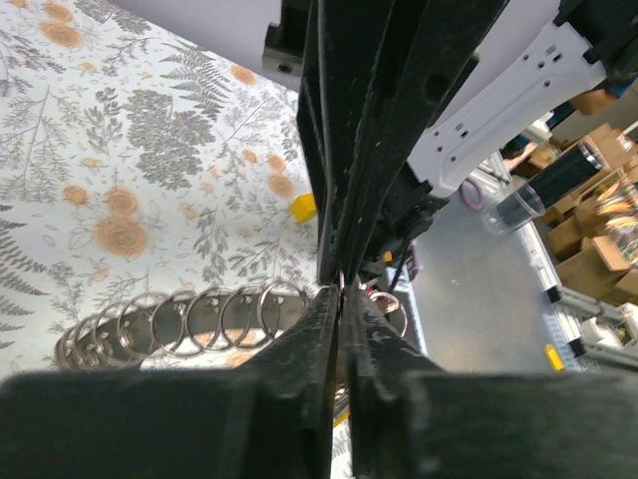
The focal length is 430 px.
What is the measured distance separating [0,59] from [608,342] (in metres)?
1.040

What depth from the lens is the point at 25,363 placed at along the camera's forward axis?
12.48 inches

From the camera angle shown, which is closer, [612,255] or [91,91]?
[91,91]

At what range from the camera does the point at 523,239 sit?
89.0 cm

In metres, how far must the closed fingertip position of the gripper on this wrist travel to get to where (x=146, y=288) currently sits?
0.297

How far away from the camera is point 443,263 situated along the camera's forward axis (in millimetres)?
669

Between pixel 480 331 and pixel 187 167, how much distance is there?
46.5 cm

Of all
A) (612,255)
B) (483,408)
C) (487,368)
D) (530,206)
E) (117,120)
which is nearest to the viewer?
(483,408)

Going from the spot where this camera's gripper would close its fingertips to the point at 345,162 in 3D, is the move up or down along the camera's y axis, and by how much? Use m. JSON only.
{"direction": "up", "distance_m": 0.045}

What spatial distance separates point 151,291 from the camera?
39.6 cm

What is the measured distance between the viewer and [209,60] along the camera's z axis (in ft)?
2.121

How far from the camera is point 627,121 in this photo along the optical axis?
369.1 cm

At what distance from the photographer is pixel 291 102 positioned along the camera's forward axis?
0.703 meters

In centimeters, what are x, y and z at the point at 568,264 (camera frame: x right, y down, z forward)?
(169.8, 17.3, 277.8)

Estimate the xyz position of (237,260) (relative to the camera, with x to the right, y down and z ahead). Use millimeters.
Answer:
(-86, 23, 465)

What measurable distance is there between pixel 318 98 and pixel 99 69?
463mm

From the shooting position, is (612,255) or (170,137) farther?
(612,255)

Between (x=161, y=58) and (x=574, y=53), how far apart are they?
49.9 cm

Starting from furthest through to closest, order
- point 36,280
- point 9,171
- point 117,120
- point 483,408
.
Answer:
point 117,120, point 9,171, point 36,280, point 483,408

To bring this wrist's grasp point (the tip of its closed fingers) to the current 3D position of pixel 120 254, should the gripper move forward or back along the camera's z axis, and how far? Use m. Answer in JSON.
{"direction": "forward", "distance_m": 0.253}

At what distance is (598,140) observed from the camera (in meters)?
3.437

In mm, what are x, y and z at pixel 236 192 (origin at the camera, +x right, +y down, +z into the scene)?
(-97, -57, 523)

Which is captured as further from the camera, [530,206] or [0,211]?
[530,206]

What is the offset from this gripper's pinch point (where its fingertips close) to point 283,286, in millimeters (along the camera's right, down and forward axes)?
(-47, 32, 326)

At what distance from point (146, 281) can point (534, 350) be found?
595 millimetres

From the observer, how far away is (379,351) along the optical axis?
3.45 inches

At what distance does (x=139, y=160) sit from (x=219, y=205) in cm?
9.5
